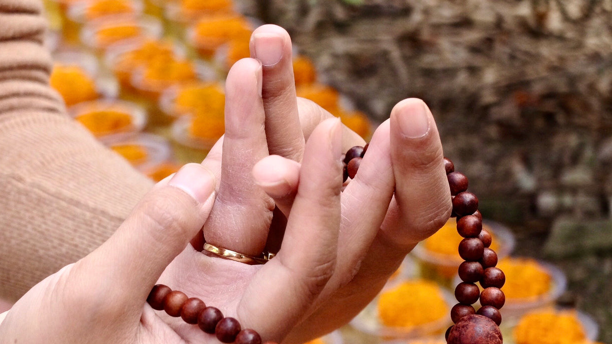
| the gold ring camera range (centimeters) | 44 |
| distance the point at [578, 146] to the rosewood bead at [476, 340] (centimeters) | 39 |
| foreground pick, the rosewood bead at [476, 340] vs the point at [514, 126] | rosewood bead at [476, 340] |
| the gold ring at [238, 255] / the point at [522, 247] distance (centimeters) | 49 |
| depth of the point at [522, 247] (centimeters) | 89 |
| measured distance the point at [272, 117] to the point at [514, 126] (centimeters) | 42 |
